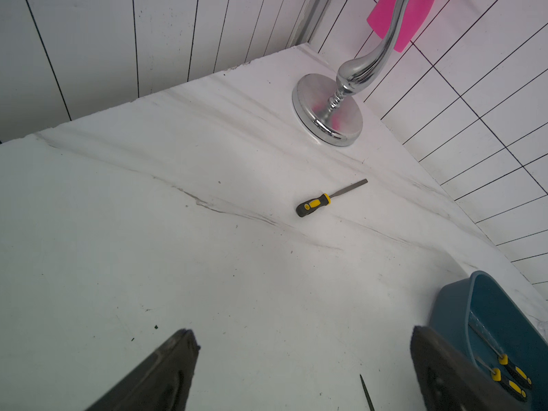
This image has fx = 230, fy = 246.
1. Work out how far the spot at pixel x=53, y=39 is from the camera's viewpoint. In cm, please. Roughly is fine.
Depth: 22 cm.
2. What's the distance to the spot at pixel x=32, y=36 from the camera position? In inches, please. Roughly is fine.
It's roughly 8 in from the lens.
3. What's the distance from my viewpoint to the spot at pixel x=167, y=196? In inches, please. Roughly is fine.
It's about 10 in away.
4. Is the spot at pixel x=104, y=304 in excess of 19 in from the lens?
no
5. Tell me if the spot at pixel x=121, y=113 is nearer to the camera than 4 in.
no
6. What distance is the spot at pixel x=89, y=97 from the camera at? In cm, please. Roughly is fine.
About 27 cm.
